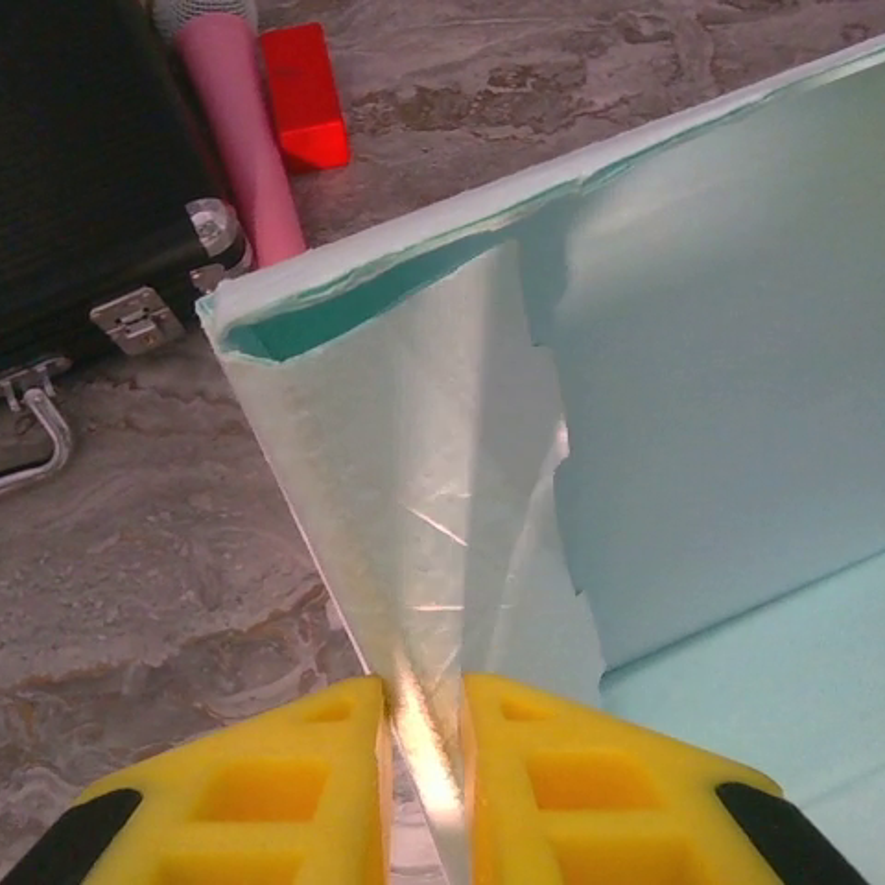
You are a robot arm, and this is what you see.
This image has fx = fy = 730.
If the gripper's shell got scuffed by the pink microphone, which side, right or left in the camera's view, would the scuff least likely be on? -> Right
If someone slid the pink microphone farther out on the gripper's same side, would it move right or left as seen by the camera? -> Left
